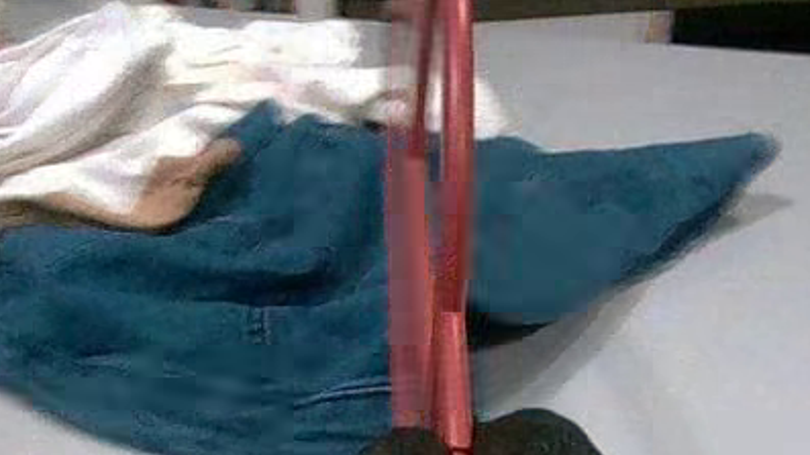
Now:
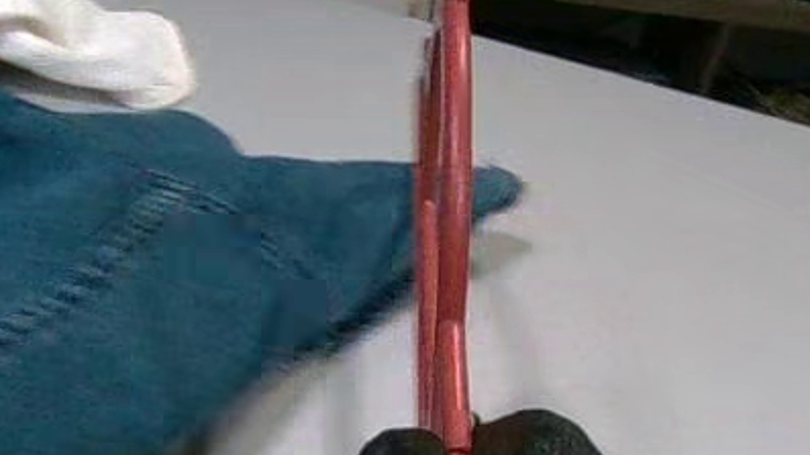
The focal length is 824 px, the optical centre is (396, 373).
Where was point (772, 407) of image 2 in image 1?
out of view
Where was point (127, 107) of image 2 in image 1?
hidden
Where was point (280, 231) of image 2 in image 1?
[604, 201]
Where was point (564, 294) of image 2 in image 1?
out of view
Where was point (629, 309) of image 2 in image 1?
out of view
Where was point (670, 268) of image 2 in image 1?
out of view
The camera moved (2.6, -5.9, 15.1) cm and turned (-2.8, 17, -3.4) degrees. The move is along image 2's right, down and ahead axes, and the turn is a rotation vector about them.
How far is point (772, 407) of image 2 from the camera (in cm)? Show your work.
Match in image 1: out of view, so can't triangulate
Depth by eye: about 30.5 cm
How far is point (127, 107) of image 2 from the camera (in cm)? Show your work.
Match in image 1: hidden, so can't triangulate
Depth by eye: about 43.3 cm
